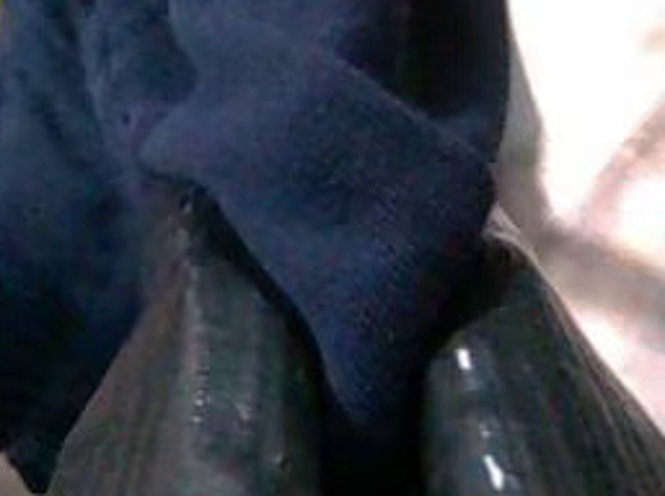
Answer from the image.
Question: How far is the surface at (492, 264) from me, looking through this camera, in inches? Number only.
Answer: 2.7

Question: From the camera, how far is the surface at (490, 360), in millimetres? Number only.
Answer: 64

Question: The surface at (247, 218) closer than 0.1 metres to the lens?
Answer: yes

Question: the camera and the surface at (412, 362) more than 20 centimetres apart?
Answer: no

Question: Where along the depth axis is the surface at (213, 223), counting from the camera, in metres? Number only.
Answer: 0.070

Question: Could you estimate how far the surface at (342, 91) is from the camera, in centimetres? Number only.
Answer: 6.8

